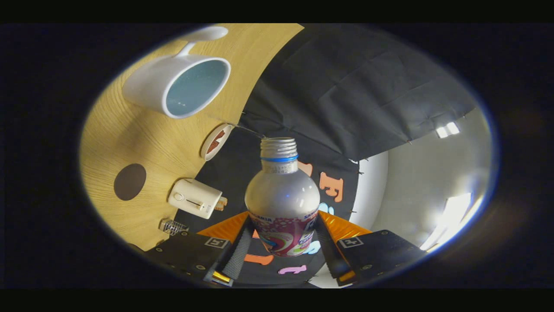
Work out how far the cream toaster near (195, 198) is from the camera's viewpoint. About 40.1 cm
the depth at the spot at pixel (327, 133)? About 96.1 cm
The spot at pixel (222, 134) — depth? About 54.4 cm
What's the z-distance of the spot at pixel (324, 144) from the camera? About 107.0 cm
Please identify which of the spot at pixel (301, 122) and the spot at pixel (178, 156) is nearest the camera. The spot at pixel (178, 156)
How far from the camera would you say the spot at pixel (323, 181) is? About 105.8 cm
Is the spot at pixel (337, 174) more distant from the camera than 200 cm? No
